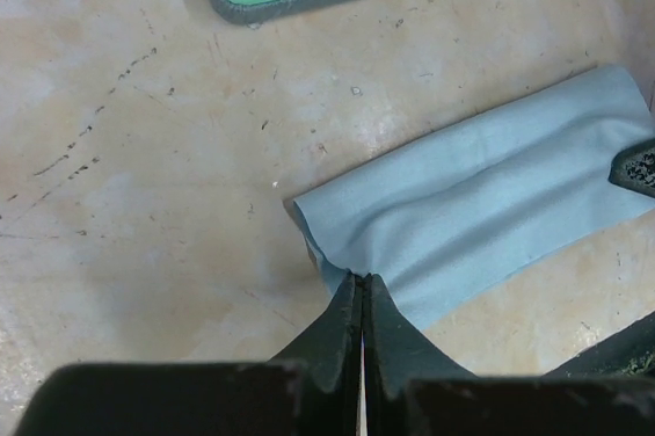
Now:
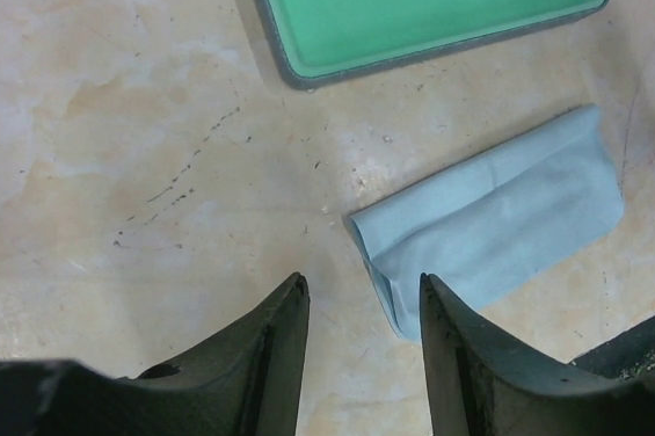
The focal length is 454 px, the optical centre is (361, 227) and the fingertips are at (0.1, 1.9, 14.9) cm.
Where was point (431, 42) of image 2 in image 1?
out of view
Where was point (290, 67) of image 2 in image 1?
out of view
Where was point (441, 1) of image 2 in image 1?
out of view
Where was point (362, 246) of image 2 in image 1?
[308, 234]
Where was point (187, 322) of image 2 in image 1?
[99, 329]
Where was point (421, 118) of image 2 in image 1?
[400, 64]
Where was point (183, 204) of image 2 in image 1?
[85, 178]
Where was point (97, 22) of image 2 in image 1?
out of view
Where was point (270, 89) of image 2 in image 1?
[199, 24]
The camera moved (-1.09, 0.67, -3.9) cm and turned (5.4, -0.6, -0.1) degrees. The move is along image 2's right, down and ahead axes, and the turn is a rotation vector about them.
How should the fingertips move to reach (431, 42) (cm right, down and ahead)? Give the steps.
Same point in image 1: out of view, so can't triangulate
Depth: about 18.5 cm
Right of the camera = (x - centre x) * depth / focal length = (431 - 361) * 18.5 / 454 = 2.9 cm
Down from the camera = (y - centre y) * depth / focal length = (42 - 227) * 18.5 / 454 = -7.5 cm
Offset = (right, down, depth) - fingertips = (2.9, -7.5, 18.5) - (0.1, 1.9, 14.9) = (2.8, -9.4, 3.6) cm
Between the fingers? no
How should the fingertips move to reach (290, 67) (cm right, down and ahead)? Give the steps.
Same point in image 1: out of view, so can't triangulate
Depth: about 16.5 cm
Right of the camera = (x - centre x) * depth / focal length = (290 - 361) * 16.5 / 454 = -2.6 cm
Down from the camera = (y - centre y) * depth / focal length = (67 - 227) * 16.5 / 454 = -5.8 cm
Offset = (right, down, depth) - fingertips = (-2.6, -5.8, 16.5) - (0.1, 1.9, 14.9) = (-2.7, -7.7, 1.6) cm
Between the fingers? no
